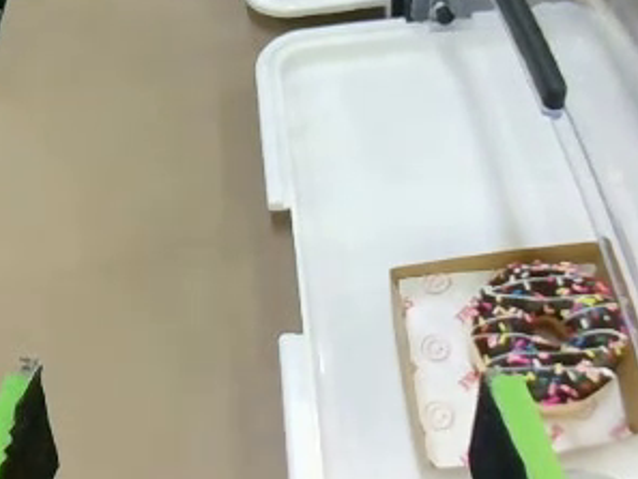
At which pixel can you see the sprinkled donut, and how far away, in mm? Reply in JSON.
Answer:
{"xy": [546, 327], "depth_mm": 438}

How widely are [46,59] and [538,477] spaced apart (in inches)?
25.98

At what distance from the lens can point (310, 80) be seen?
2.004 ft

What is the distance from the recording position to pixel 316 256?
51.8 centimetres

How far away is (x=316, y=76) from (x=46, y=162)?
0.750 ft

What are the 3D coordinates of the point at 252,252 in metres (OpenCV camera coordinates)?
(-0.045, 0.009, 0.533)

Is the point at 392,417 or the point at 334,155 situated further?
the point at 334,155

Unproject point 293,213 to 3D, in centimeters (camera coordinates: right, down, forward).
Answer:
(-1.7, -1.7, 52.0)

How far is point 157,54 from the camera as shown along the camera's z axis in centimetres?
66.1

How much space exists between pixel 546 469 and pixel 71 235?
49.1cm

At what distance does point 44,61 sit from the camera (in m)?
0.668

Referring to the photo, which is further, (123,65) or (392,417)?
(123,65)

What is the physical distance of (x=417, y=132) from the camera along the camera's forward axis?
578 mm

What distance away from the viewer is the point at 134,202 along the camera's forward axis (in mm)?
563

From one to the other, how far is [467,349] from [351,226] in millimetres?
119

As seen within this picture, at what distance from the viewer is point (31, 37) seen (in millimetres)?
693

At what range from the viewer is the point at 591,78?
0.351 meters

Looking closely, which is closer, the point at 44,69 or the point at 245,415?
the point at 245,415
